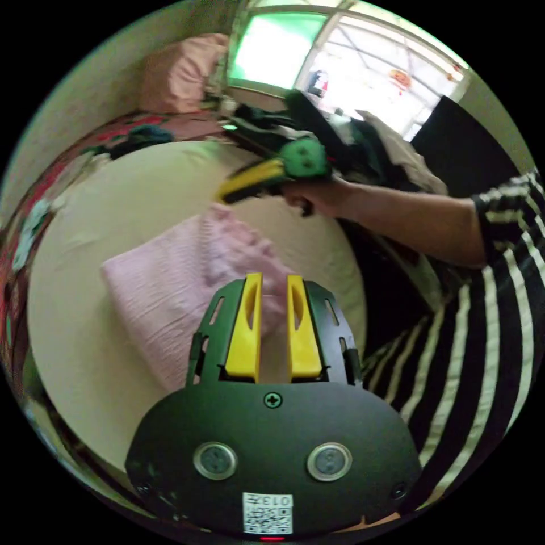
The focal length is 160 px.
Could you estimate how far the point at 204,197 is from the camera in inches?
13.78

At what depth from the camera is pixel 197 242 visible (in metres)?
0.297

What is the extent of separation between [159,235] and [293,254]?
11.83 inches

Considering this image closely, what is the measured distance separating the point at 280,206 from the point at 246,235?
15.1 centimetres

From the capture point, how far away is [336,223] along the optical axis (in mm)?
463

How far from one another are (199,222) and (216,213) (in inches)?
1.86

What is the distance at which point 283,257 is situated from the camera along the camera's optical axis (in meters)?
0.347

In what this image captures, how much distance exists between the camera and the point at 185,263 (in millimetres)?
272

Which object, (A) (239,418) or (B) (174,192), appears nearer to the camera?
(A) (239,418)

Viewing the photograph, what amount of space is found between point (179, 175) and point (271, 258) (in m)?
0.376

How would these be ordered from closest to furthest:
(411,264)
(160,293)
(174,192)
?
(160,293) < (174,192) < (411,264)

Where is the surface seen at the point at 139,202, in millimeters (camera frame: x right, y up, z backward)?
(-342, 189, -289)

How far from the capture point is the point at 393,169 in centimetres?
26.9

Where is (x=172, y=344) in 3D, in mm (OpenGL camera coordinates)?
(-153, -101, -198)

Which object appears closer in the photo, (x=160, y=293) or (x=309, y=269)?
(x=160, y=293)

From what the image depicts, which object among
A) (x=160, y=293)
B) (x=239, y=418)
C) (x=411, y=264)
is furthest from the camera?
(x=411, y=264)

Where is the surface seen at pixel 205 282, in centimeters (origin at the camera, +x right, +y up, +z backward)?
(-12.3, -0.8, -26.8)

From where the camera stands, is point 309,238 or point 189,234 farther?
point 309,238

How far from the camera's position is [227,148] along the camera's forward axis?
483 mm

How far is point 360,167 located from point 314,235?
0.241m

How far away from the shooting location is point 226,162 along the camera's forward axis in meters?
0.438

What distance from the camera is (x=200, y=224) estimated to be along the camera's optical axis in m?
0.315

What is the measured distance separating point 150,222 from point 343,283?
48.0cm
